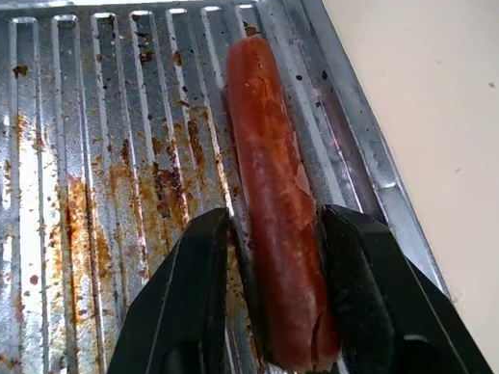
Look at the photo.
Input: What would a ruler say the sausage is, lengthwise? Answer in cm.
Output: around 9.0 cm
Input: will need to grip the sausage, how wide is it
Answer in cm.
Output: around 1.6 cm
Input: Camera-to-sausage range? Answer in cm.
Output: around 8.6 cm
